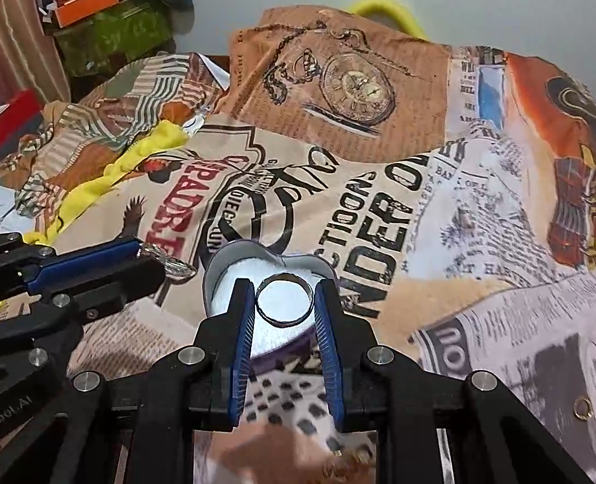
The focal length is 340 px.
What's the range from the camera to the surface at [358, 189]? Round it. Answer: Approximately 0.32m
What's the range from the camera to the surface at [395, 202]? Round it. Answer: Approximately 0.32m
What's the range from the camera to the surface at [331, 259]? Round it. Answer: Approximately 0.29m
